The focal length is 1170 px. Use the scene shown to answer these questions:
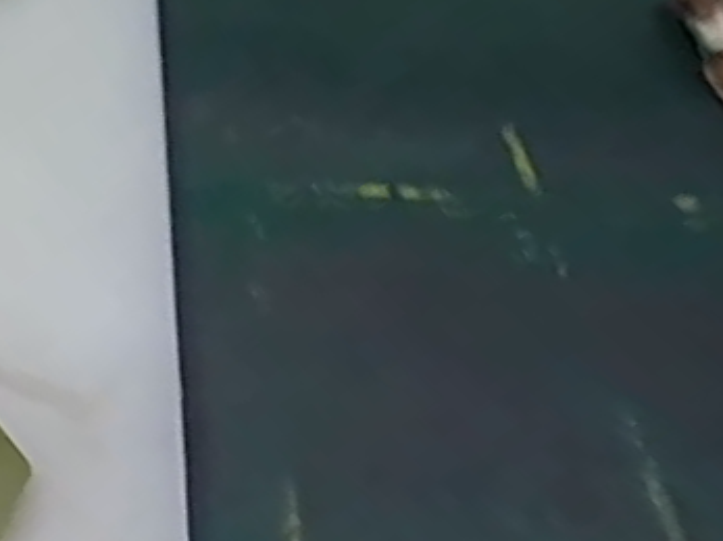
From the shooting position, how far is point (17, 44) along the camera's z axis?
101.7 cm

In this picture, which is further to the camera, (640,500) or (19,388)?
(640,500)

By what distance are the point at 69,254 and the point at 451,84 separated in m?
0.460

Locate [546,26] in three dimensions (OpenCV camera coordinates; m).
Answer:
(0.190, -0.259, 1.281)

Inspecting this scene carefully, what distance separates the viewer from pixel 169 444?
2.570ft

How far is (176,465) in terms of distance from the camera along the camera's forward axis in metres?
0.772

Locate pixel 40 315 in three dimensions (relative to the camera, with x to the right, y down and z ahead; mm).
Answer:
(-246, 36, 880)

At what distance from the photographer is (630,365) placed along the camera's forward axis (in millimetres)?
1009

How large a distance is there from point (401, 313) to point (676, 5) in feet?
2.094

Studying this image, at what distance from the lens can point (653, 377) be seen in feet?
3.313

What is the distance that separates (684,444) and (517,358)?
0.135 metres

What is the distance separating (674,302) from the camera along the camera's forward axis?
109.8 cm

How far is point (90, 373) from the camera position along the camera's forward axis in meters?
0.855

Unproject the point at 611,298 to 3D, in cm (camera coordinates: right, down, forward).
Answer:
(20.7, 2.2, 107.2)

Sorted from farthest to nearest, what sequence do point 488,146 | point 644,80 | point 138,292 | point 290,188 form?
1. point 644,80
2. point 488,146
3. point 290,188
4. point 138,292

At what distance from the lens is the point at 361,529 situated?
90.4 centimetres

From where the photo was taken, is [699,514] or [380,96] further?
[380,96]

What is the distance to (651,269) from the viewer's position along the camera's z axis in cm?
112.4

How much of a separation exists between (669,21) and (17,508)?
3.237ft

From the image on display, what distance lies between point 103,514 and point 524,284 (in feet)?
1.553

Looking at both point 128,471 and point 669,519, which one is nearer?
point 128,471

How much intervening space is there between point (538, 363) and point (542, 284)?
0.363ft

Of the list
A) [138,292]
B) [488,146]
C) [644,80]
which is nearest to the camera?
[138,292]
